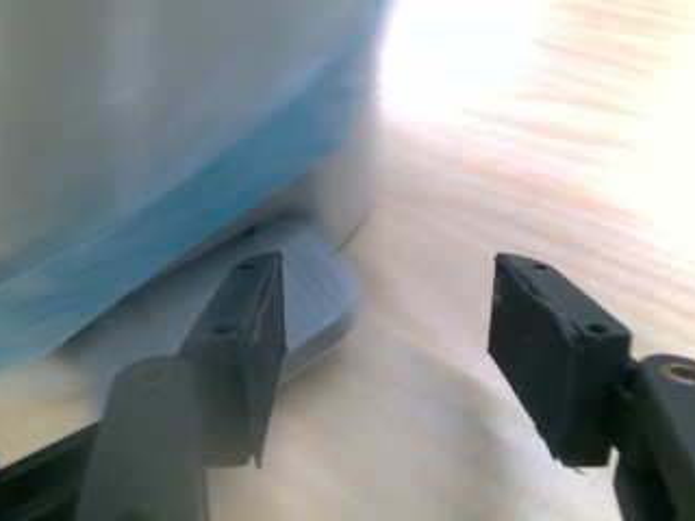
camera-to-point at (468, 430) distance (inches) = 5.4
distance camera to the point at (546, 496) (inches) = 5.0
camera-to-point at (305, 179) distance (inches) = 6.8
the point at (654, 318) depth from viewpoint (inches) = 5.8
the point at (400, 270) z distance from camera (inches) = 6.6
